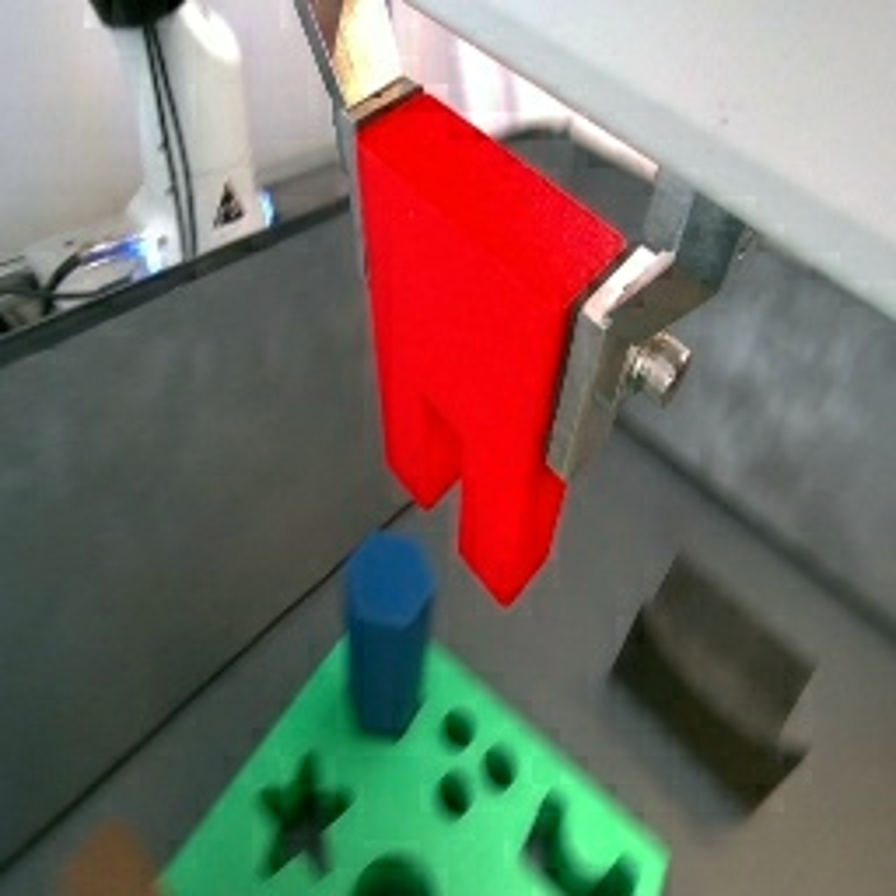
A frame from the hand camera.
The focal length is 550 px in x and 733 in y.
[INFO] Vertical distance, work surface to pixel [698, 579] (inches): 1.3
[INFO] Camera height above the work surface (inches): 15.5
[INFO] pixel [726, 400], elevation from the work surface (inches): 2.1
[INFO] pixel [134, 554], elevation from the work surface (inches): 2.7
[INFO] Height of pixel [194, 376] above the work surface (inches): 4.8
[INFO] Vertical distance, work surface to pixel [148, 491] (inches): 3.5
